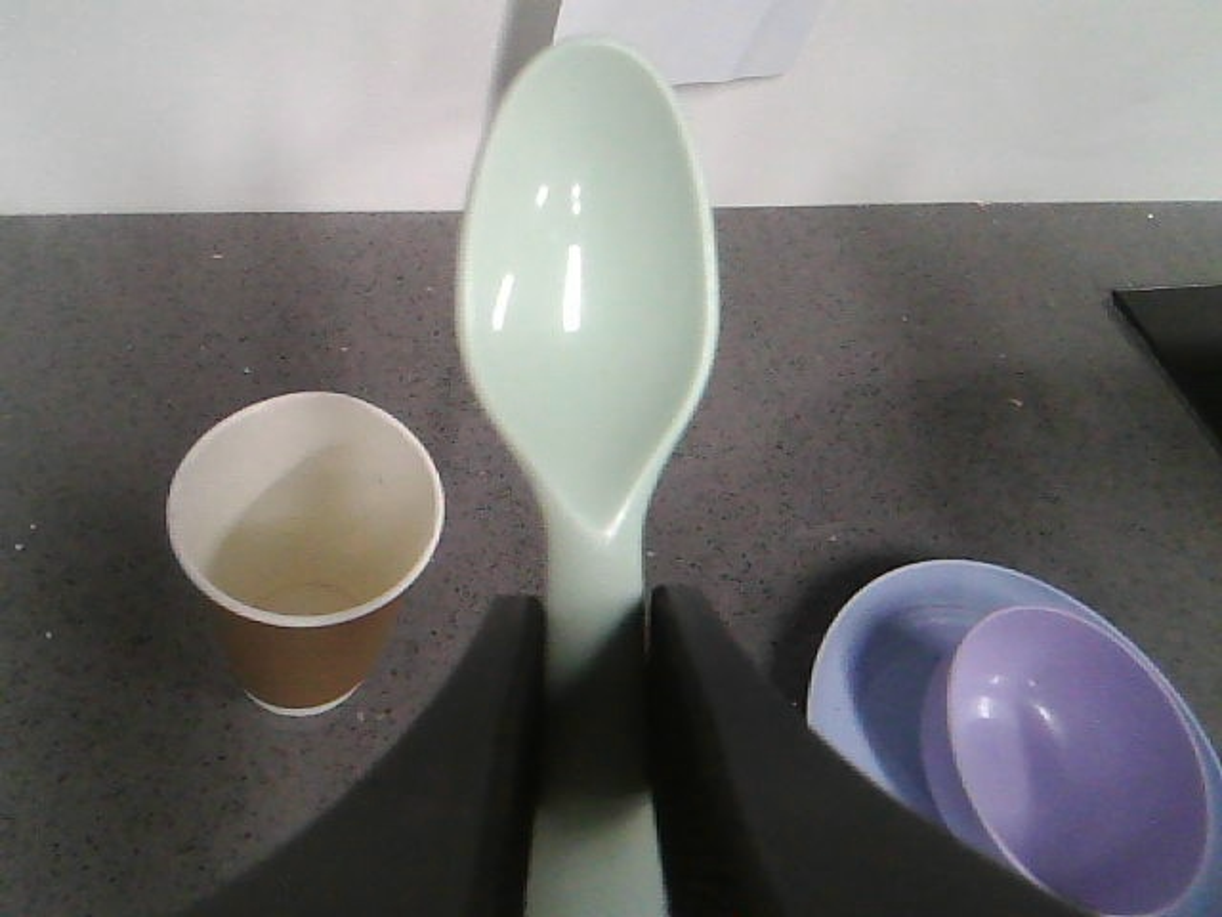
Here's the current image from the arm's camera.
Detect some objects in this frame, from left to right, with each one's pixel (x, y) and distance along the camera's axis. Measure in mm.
brown cup: [306, 518]; 383 mm
blue bowl: [875, 665]; 465 mm
purple bowl: [1054, 749]; 474 mm

